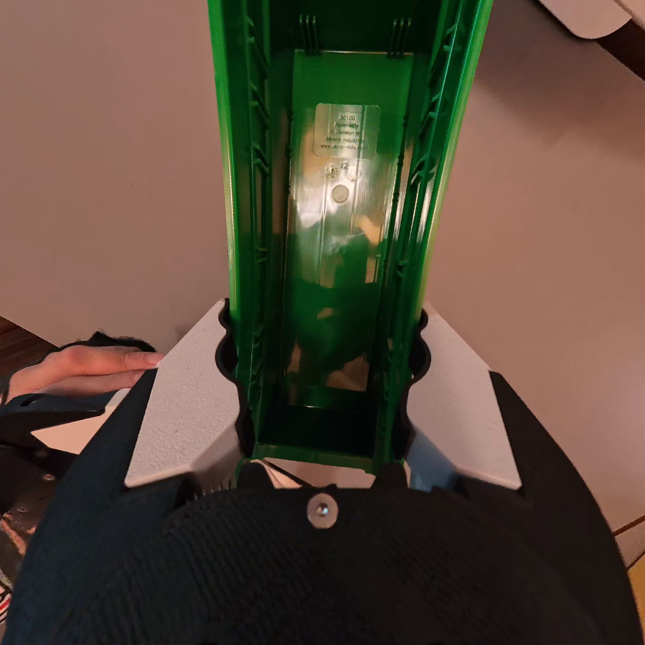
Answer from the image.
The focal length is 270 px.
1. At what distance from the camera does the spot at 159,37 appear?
Close to 25.0 cm.
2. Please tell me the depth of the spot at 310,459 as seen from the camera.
Looks like 18.5 cm.
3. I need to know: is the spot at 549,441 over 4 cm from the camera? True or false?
true
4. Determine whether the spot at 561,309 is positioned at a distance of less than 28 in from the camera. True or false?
true
